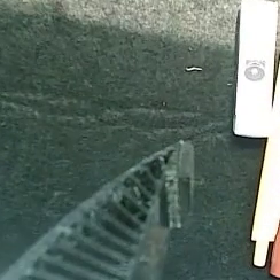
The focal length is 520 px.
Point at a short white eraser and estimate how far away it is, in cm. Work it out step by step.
Location: (254, 84)
Edges: (237, 68), (274, 69)
Apparent size = sqrt((274 - 237)^2 + (69 - 68)^2) = 37 px
Physical size: about 1.7 cm
Distance = focal length * physical size / apparent size = 520 * 1.7 / 37 = 23.9 cm
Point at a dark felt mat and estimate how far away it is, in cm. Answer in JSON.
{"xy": [25, 91], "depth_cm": 24.5}
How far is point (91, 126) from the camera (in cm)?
24.5
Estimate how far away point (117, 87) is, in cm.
24.6
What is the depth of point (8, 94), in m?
0.245
